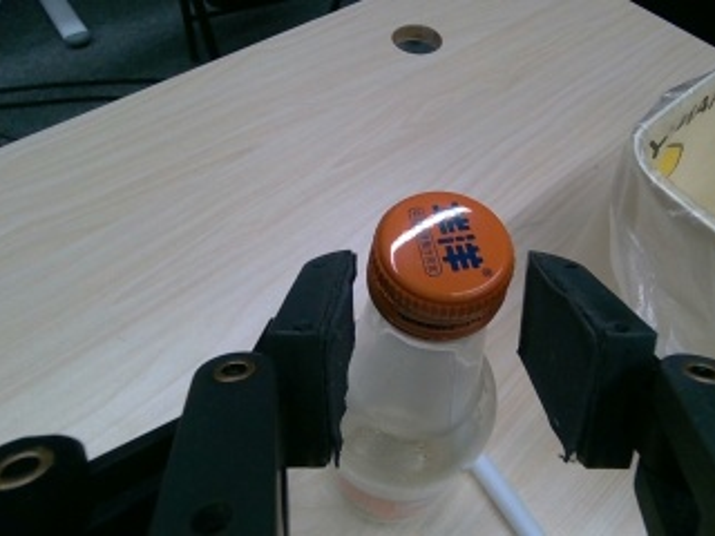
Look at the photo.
From the lens, point (617,61) is about 459 mm away.
Between point (99,68) and point (282,68), the one more in the foreground is point (282,68).
The camera sees point (336,79) at a depth of 435 mm.
From point (282,68) to point (99,68) it is 1223 mm.
Point (620,141) sits 398 mm from the camera.
Point (237,126) lies at a distance from point (226,161) of about 40 mm.
The picture puts point (226,161) at a depth of 380 mm.
Measured point to point, point (617,61) and point (336,79) are 281 mm apart.
